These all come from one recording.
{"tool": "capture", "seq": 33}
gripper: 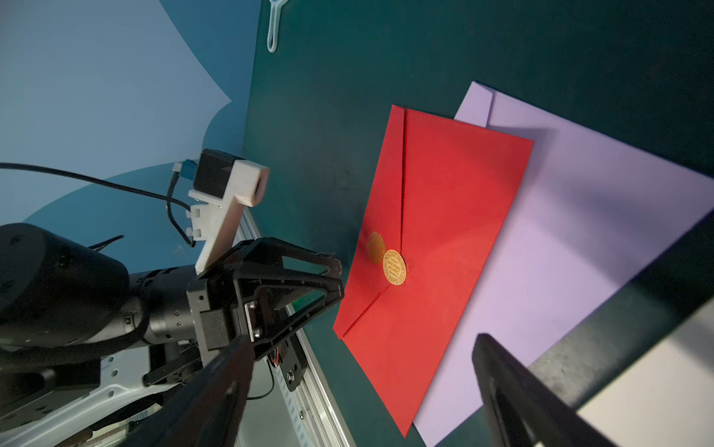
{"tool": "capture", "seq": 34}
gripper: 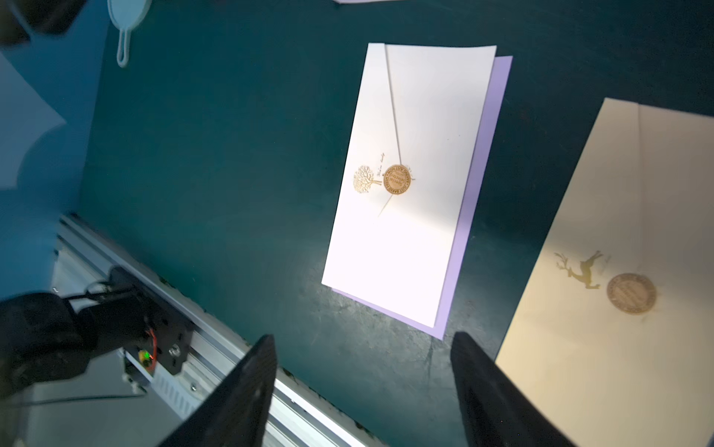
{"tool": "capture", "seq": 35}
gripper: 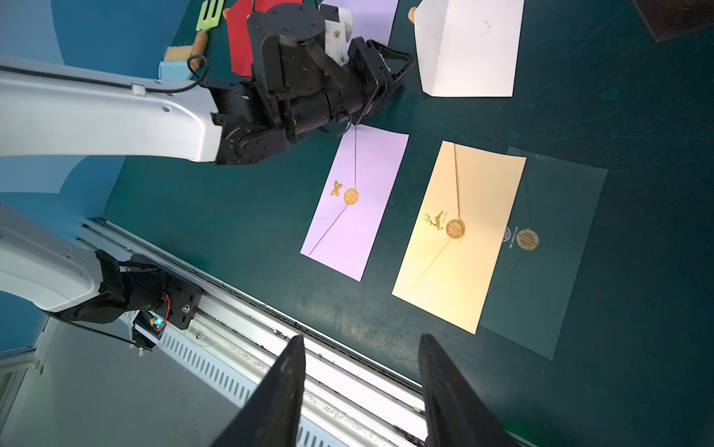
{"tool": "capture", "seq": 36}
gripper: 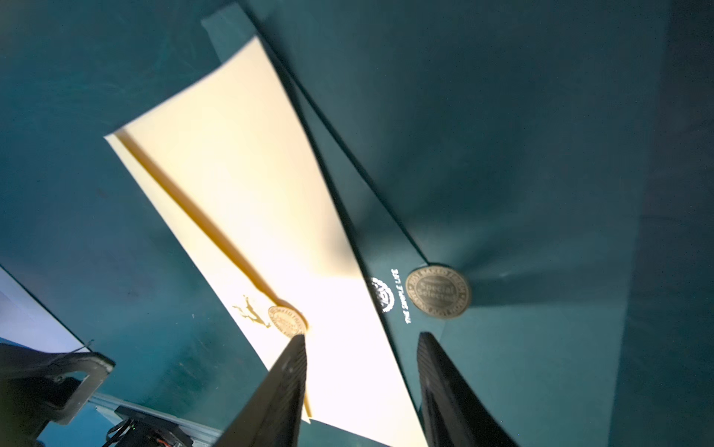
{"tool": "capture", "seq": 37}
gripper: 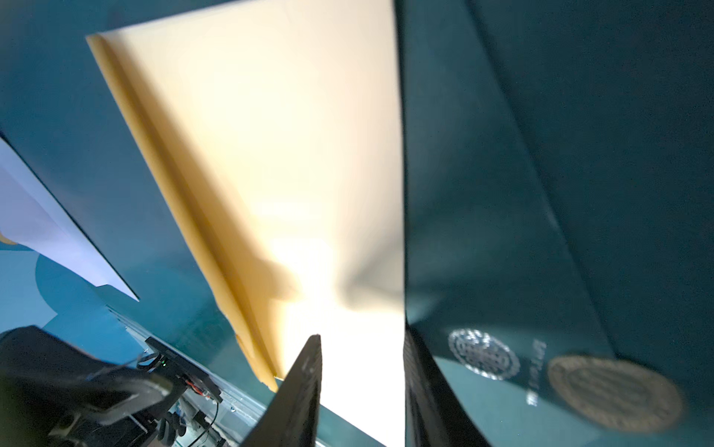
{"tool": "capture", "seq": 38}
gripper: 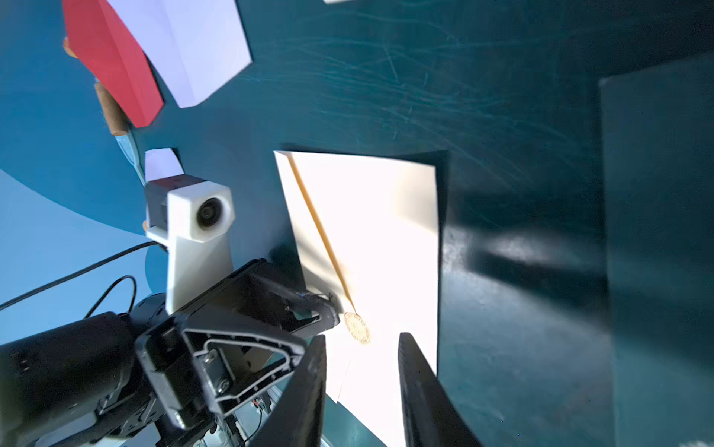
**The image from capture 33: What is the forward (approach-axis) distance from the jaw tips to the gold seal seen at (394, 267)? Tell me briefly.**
About 103 mm along the axis.

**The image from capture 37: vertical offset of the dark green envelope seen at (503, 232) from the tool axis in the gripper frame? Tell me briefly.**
56 mm up in the tool frame.

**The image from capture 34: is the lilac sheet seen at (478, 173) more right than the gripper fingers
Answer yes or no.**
yes

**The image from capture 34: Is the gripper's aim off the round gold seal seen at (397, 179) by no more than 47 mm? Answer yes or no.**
yes

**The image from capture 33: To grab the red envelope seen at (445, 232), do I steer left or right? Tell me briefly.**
Going by the photo, right.

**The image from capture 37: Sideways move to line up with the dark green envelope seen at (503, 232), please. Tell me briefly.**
For the dark green envelope seen at (503, 232): 34 mm right.

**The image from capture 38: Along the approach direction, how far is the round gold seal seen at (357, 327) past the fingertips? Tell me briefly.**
Around 59 mm to go.

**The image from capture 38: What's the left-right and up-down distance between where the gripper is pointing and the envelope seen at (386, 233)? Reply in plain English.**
14 mm right and 21 mm up to line up with the envelope seen at (386, 233).

